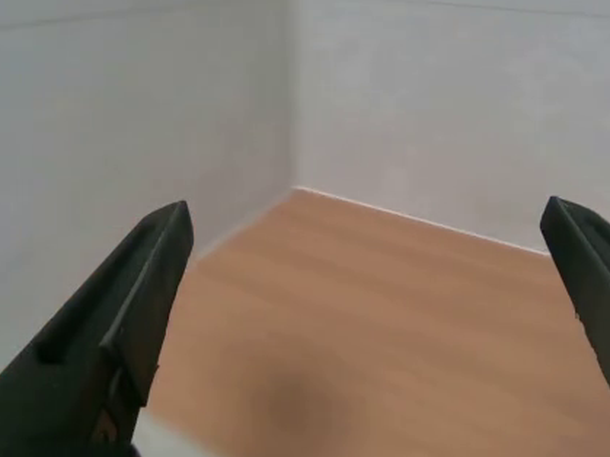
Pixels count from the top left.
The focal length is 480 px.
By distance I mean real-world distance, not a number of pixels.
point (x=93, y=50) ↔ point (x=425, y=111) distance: 541 mm.
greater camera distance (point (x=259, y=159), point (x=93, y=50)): Point (x=259, y=159).
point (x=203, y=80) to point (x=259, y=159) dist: 222 mm.
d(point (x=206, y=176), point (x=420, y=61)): 421 mm.
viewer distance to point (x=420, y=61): 816 mm.
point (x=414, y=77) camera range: 835 mm.
